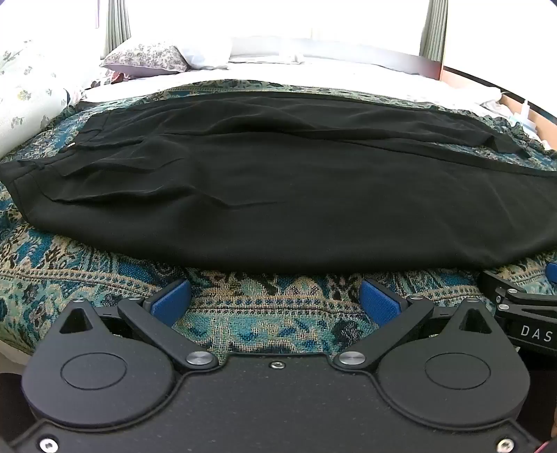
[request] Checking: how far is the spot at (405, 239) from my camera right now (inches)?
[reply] 6.7 inches.
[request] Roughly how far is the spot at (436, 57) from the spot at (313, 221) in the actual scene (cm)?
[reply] 188.6 centimetres.
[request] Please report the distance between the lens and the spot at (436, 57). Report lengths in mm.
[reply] 1275 millimetres.
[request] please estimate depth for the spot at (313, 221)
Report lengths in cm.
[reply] 18.5 centimetres.
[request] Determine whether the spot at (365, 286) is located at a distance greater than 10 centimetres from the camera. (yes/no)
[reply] Yes.
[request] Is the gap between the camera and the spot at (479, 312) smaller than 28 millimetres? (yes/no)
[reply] No.
